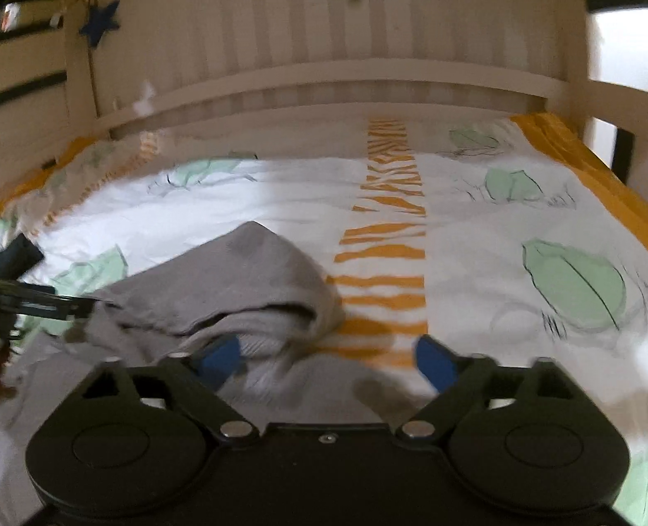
Locate the headboard and estimate the distance from the camera (mm).
325,85, 825 mm

Looking at this photo, is pixel 433,233 or pixel 373,76 farther from where the picture was taken? Reply in plain English.
Pixel 373,76 is the farther one.

What distance is the leaf-printed bedsheet at 469,252 from the camera at? Reply in plain English.
Estimated at 300 mm.

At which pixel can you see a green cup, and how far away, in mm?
No green cup in view, so I can't say.

Which one is deeper in the image, pixel 452,399 or pixel 369,127? Reply in plain English.
That would be pixel 369,127.

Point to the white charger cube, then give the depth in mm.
The camera can't see the white charger cube from here.

